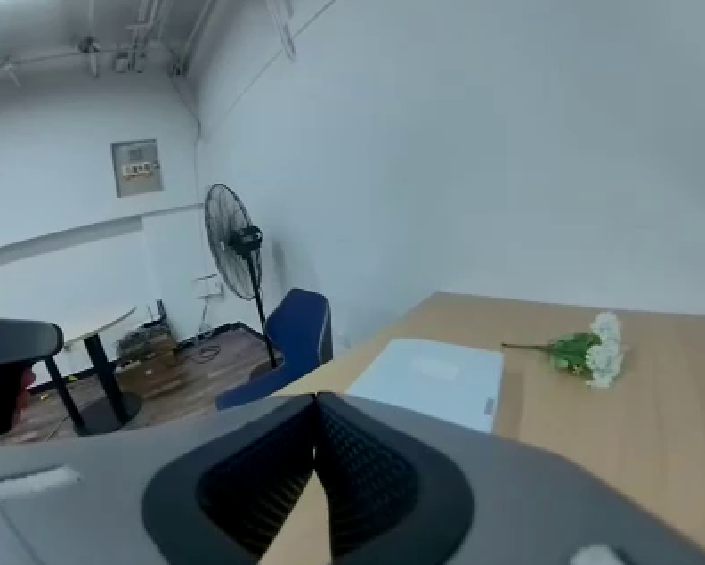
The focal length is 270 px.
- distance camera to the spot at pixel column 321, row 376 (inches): 24.3
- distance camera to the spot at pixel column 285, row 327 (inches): 44.5
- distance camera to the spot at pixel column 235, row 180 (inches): 78.1
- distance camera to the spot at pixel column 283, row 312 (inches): 45.6
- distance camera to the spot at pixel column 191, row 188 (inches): 93.6
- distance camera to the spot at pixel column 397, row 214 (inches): 41.5
